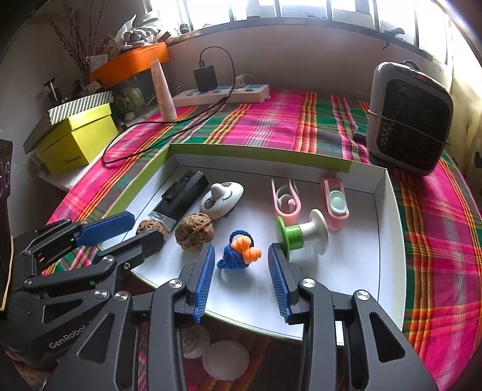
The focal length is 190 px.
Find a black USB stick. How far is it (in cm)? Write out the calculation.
Position in the image: (181, 198)
Edge pixels: (167, 188), (190, 207)
Size in the image = √((190 − 167)² + (207 − 188)²) = 30 px
Real size ≈ 2.8 cm
Depth = focal length × real size / size in the image = 190 × 2.8 / 30 = 17.7 cm
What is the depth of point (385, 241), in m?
0.114
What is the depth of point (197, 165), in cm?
22.1
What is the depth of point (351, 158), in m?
0.199
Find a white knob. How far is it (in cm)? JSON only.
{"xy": [219, 194], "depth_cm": 15.2}
